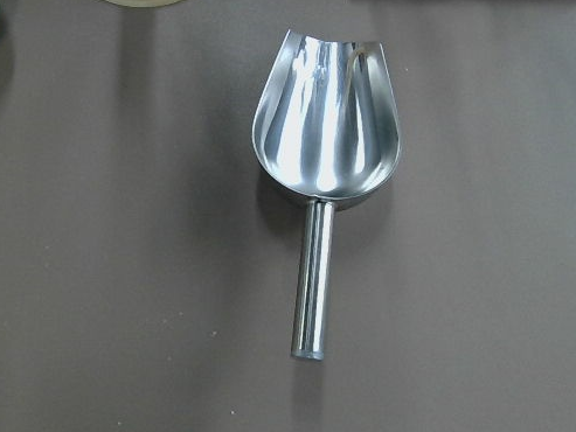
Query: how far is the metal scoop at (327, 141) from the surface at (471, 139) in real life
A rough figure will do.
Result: 0.11 m
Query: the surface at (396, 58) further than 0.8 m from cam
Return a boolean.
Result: false
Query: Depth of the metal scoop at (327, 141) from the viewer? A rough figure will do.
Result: 0.36 m
